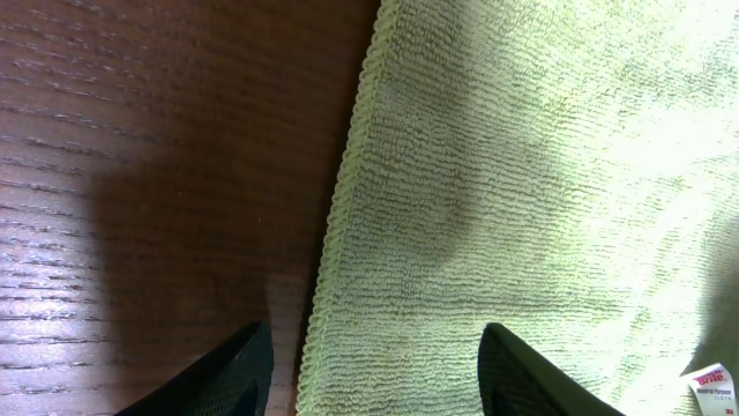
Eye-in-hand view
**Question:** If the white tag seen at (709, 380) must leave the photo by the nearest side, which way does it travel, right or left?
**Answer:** Right.

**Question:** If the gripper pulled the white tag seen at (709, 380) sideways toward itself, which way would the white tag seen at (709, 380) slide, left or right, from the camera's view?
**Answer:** Left.

